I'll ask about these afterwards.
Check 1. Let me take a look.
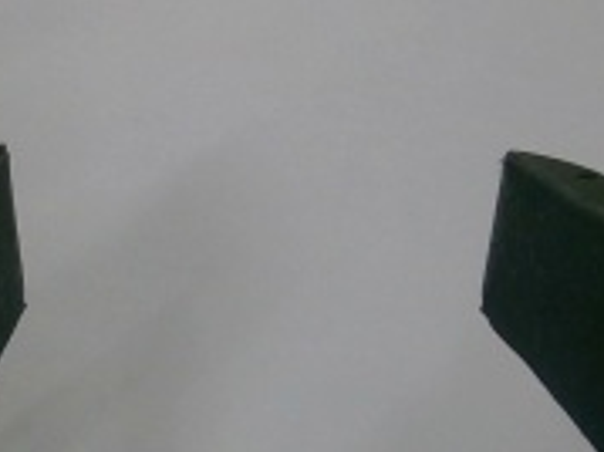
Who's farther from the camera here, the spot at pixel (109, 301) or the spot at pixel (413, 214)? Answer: The spot at pixel (413, 214)
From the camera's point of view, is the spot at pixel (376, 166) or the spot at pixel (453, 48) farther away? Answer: The spot at pixel (453, 48)
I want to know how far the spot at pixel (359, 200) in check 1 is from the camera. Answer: 20.3cm
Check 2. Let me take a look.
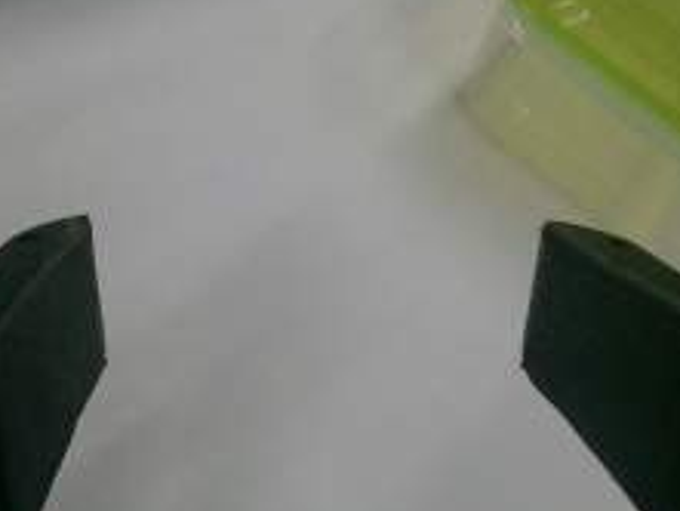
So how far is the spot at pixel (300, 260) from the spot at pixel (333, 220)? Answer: 1.8cm
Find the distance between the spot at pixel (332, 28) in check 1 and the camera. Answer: 23.1cm
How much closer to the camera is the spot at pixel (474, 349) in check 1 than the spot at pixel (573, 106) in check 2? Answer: 4.5cm
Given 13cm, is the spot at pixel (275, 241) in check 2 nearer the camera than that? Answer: No
